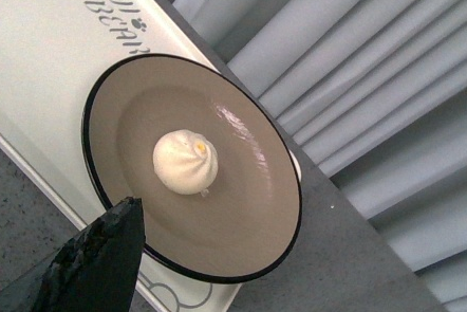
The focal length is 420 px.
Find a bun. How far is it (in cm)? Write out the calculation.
Location: (187, 163)
Opposite edges: (153, 162), (218, 162)
Span in the image = 218 - 153 = 65 px
True span ~ 5.1 cm
Depth = focal length * true span / span in the image = 420 * 5.1 / 65 = 33.0 cm
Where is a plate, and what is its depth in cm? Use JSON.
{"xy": [241, 212], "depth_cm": 37.2}
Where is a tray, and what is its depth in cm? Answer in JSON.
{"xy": [19, 26], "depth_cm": 36.6}
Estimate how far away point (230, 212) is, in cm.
36.5
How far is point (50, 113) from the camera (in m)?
0.334
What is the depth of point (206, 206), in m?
0.352
